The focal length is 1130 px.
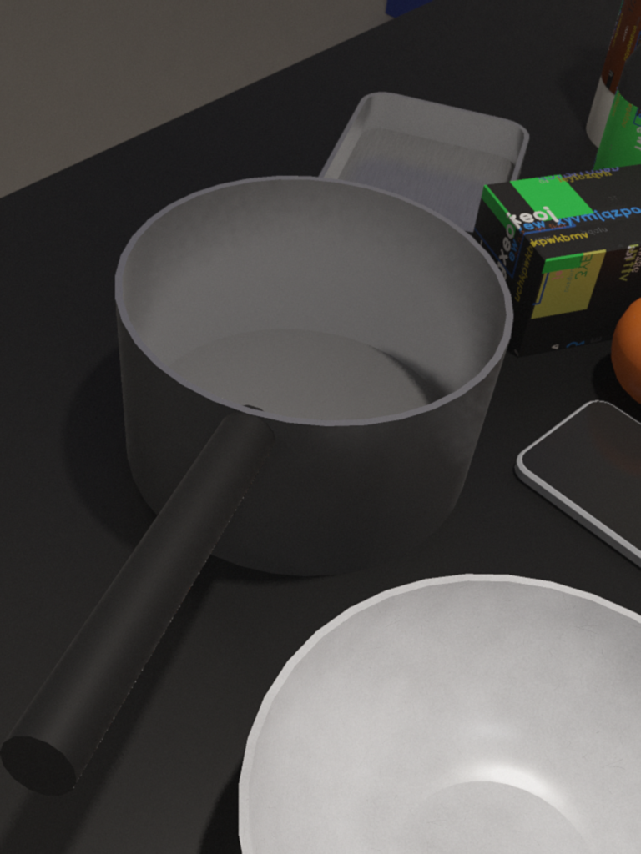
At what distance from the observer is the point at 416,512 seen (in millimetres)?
487

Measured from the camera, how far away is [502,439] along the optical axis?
56.5 centimetres

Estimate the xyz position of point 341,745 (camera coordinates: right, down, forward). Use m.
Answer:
(0.008, 0.117, 0.415)

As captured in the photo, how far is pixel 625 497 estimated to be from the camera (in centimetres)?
53.3

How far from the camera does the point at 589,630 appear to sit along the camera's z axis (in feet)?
1.413

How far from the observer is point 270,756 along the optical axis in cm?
38.4

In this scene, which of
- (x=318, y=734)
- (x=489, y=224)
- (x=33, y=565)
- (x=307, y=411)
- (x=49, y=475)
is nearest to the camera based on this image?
(x=318, y=734)

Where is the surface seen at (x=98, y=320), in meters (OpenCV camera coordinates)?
(-0.117, -0.056, 0.600)

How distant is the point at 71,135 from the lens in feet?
7.529

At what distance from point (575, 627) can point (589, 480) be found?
0.122 meters

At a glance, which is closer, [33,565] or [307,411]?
[33,565]

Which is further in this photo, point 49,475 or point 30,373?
point 30,373

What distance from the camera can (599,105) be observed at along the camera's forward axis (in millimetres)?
767

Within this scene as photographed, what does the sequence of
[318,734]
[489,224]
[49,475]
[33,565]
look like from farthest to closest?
[489,224] > [49,475] > [33,565] > [318,734]

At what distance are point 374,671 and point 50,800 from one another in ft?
0.415

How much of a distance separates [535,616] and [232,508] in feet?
0.422

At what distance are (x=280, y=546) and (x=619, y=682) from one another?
0.481ft

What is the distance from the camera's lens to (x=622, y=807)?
41.9 centimetres

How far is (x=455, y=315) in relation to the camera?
21.45 inches

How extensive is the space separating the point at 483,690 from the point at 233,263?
24.6 centimetres

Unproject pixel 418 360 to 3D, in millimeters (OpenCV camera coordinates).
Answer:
(50, -34, 583)

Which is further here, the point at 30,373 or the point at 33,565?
the point at 30,373

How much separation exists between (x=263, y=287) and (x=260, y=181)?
63 millimetres
